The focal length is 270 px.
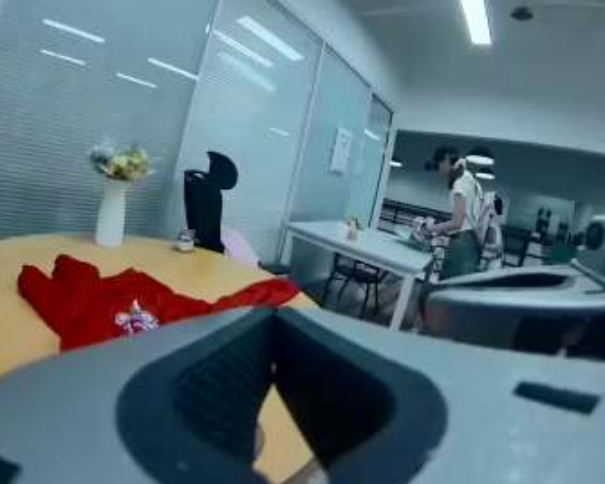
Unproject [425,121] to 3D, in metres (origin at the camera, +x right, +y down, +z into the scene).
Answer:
(1.745, -1.576, 3.382)

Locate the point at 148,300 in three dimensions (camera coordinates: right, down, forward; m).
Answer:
(-0.339, 0.146, 0.572)

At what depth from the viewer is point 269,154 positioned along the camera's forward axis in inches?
76.93

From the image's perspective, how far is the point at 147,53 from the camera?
1.01 meters

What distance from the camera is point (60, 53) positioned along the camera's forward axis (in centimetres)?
71.4

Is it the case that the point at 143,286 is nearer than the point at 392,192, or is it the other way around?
the point at 143,286

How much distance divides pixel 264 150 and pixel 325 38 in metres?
1.22

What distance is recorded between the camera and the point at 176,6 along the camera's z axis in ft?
3.26

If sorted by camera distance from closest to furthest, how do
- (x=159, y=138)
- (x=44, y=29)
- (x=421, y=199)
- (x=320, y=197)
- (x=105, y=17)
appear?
(x=44, y=29) → (x=105, y=17) → (x=159, y=138) → (x=320, y=197) → (x=421, y=199)

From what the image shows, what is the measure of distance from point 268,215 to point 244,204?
28.5 centimetres

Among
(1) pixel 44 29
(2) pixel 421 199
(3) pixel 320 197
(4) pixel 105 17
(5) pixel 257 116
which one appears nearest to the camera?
(1) pixel 44 29

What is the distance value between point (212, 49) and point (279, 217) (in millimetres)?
1401

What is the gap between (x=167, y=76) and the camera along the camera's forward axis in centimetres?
114.6

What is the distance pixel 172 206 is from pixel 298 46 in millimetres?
1582

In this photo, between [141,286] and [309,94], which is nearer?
[141,286]

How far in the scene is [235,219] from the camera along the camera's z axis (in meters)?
1.91

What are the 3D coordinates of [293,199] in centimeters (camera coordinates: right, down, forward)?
(-7.6, -36.5, 235.4)

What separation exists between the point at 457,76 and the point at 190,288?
4.02 meters

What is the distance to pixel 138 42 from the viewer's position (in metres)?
0.95

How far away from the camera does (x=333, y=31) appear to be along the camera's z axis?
2.02 meters

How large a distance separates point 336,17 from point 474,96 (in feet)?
7.14

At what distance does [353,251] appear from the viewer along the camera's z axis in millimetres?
1742

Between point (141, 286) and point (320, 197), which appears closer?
point (141, 286)
